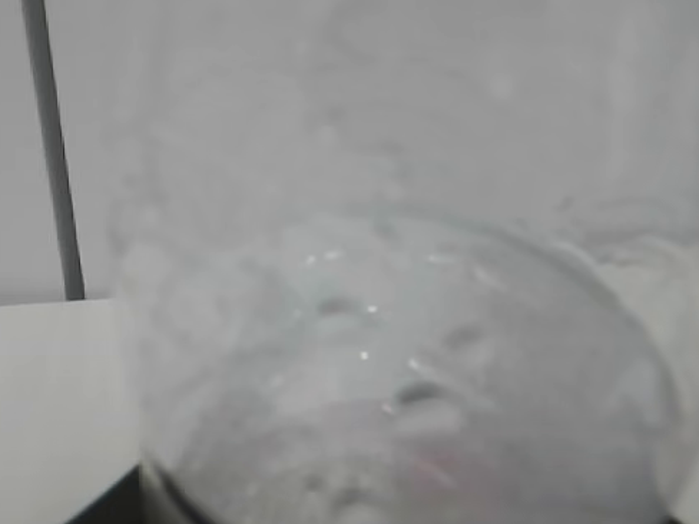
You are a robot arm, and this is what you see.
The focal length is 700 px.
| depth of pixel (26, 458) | 25.7 cm. |
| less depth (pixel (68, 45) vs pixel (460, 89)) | Pixel (68, 45). |
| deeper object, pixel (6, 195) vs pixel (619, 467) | Pixel (6, 195). |
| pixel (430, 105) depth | 34.8 cm. |
